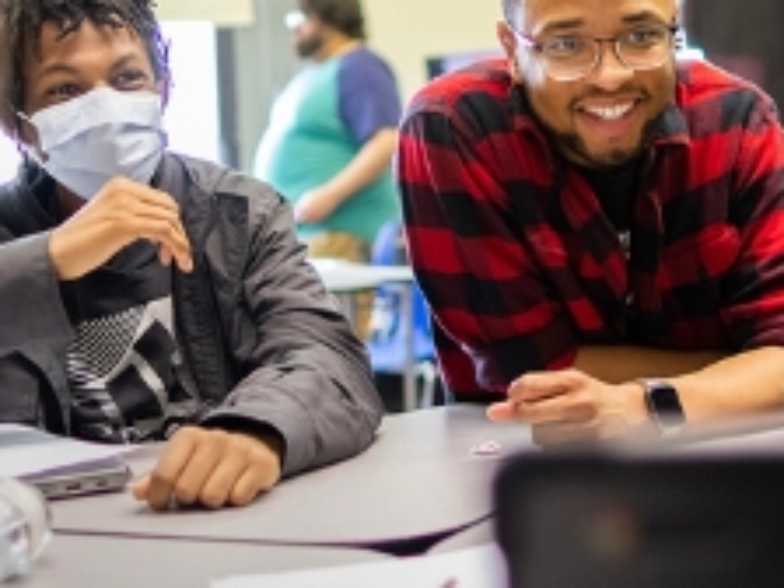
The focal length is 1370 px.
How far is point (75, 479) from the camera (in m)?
1.295
